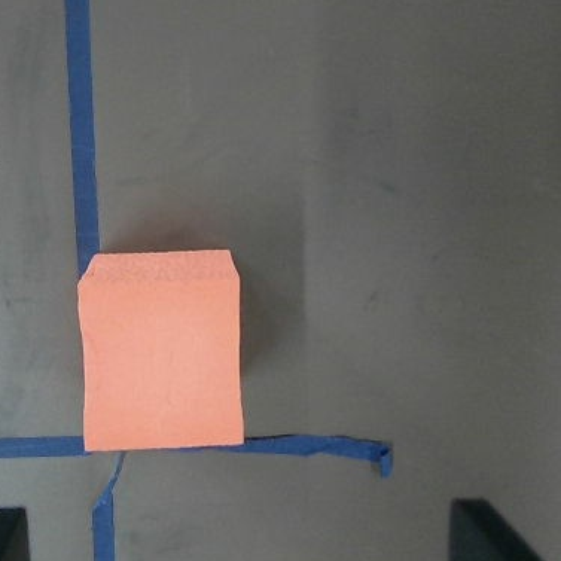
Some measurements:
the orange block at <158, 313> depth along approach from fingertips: 3.6 in
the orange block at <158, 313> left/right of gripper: Left
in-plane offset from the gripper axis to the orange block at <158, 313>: 0.8 in to the left, 1.2 in up
